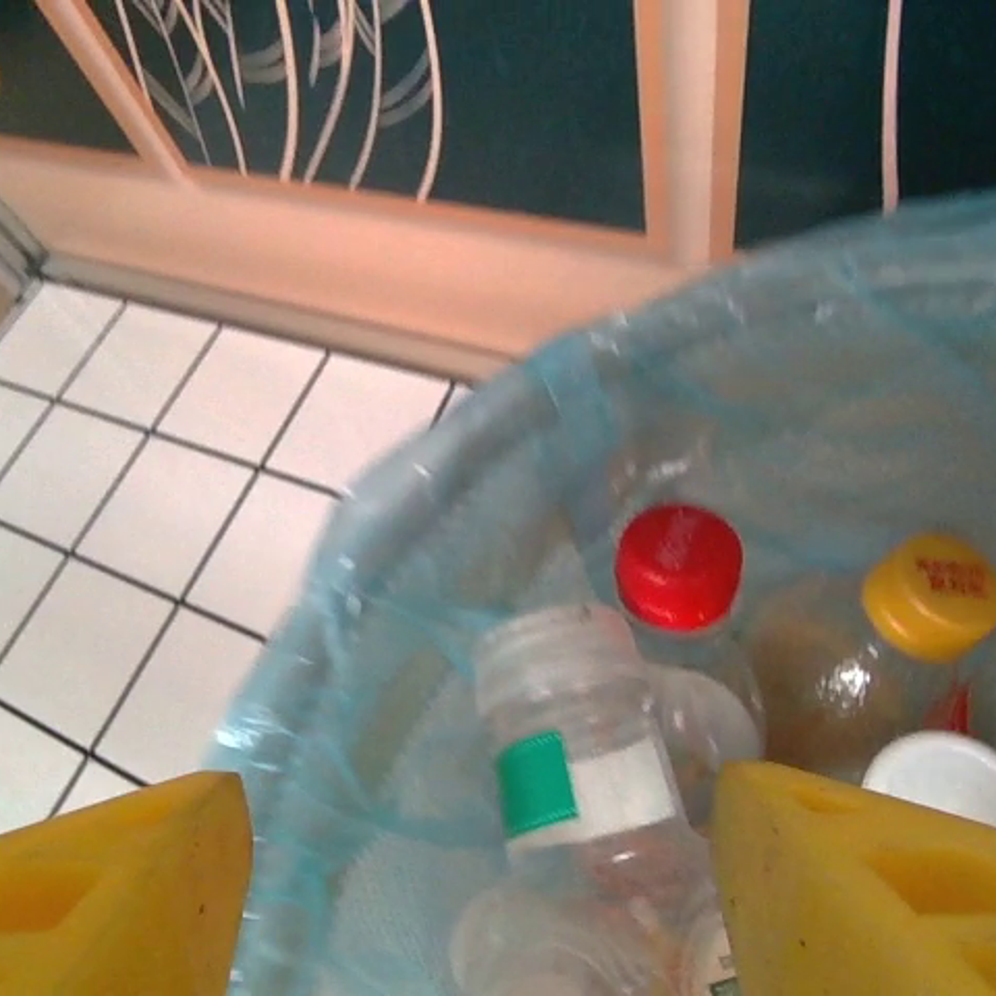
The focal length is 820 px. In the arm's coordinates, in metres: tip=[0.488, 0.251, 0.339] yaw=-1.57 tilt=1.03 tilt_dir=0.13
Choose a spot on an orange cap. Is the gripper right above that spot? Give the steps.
Orange cap: at (936, 596)
Going straight down, the gripper lands at: (568, 897)
Gap right in the picture ≈ 0.096 m
Gap up in the picture ≈ 0.067 m
Picture right, in the arm's axes = (cos(yaw), sin(yaw)) = (cos(-1.57), sin(-1.57)) = (0.001, -1.000)
Picture up, in the arm's axes = (-sin(yaw), cos(yaw)) = (1.000, 0.001)
Move = gap right × picture right + gap up × picture up = 0.096 × (0.001, -1.000) + 0.067 × (1.000, 0.001) = (0.067, -0.096) m
Goal = tip + move = (0.488, 0.251) + (0.067, -0.096) = (0.555, 0.155) m
Distance to move = √(0.067² + (-0.096)²) = 0.117 m
Lined up (within 0.02 m)? 0.117 ≥ 0.02, so no
